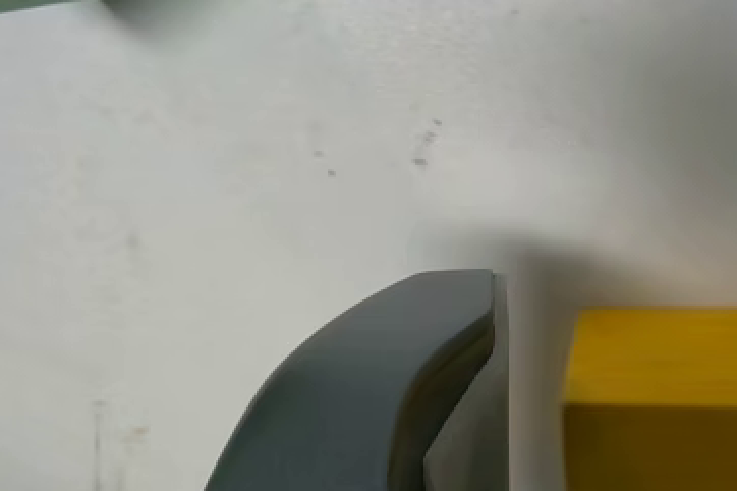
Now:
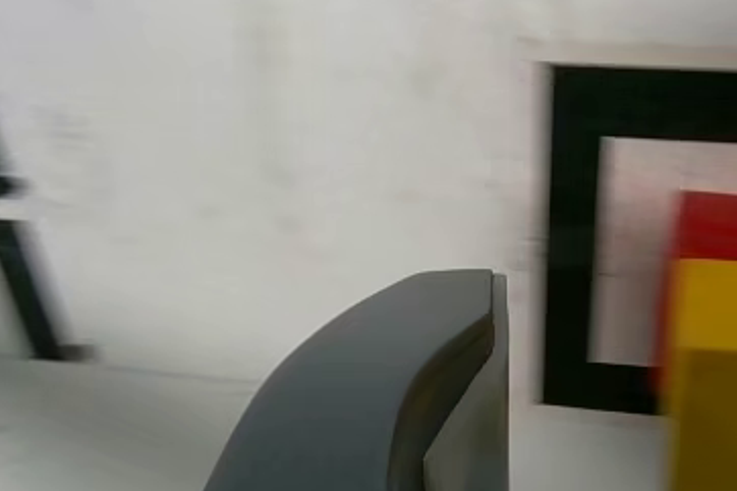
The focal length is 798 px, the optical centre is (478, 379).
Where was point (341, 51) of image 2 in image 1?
out of view
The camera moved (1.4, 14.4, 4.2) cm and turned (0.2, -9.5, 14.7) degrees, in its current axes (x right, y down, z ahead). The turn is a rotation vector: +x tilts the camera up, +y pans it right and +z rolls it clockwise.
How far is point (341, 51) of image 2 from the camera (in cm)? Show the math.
Same point in image 1: out of view, so can't triangulate
Estimated depth ~ 20.1 cm
